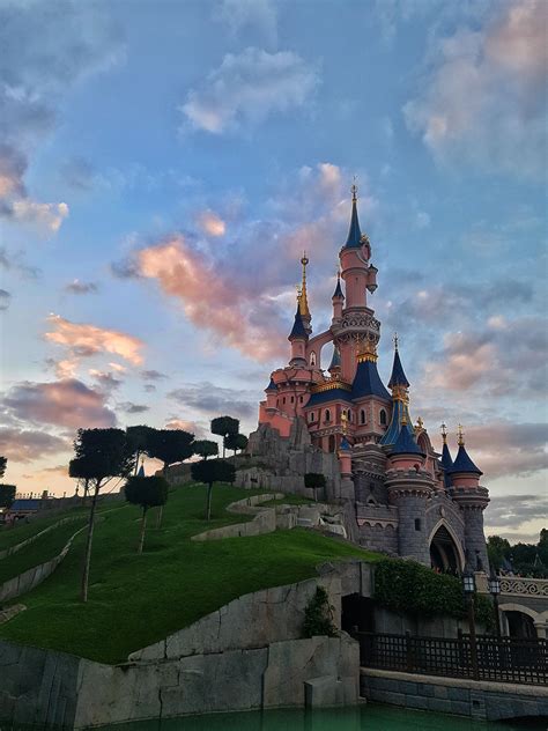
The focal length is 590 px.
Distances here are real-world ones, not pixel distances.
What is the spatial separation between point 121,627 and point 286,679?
18.9 feet

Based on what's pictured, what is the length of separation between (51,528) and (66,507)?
17880mm

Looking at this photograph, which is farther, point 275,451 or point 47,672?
point 275,451

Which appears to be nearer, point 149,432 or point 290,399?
point 149,432

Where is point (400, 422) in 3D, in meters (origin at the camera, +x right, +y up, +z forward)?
(13.84, -6.26, 64.69)

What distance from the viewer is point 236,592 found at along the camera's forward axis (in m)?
22.0

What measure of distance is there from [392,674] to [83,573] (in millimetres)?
12136

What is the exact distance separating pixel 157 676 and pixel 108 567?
9.85 metres

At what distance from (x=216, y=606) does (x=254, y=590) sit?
177cm

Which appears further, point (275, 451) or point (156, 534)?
point (275, 451)

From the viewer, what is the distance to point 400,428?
2477 inches

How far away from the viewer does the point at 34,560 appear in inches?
1265

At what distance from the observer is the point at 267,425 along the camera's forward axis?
68125 millimetres

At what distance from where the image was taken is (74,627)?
743 inches

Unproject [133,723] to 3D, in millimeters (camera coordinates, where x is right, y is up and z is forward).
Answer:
(-3955, -10074, 16656)

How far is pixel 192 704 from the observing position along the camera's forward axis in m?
18.0

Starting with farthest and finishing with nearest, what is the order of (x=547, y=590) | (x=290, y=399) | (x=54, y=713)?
(x=290, y=399) → (x=547, y=590) → (x=54, y=713)

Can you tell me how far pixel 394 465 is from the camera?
58469mm

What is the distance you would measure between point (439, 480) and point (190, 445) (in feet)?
102

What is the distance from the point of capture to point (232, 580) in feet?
76.6

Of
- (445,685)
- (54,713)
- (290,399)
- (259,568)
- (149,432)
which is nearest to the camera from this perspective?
(54,713)

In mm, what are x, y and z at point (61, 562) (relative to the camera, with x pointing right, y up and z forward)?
(-10769, -10006, 30031)

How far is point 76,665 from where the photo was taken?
16.2m
